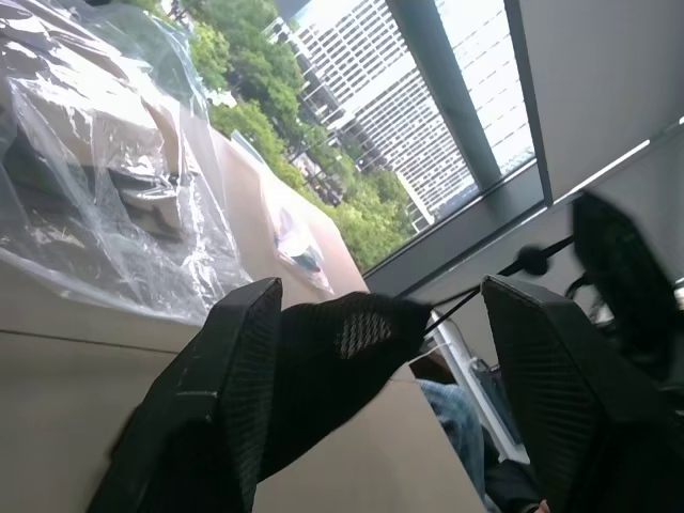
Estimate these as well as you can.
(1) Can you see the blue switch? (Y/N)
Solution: N
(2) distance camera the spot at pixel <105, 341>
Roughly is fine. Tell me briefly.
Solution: Estimated at 9 inches.
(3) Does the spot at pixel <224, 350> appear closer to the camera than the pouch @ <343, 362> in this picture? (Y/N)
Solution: Y
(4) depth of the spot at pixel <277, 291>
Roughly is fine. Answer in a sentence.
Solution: It's 4 inches away.
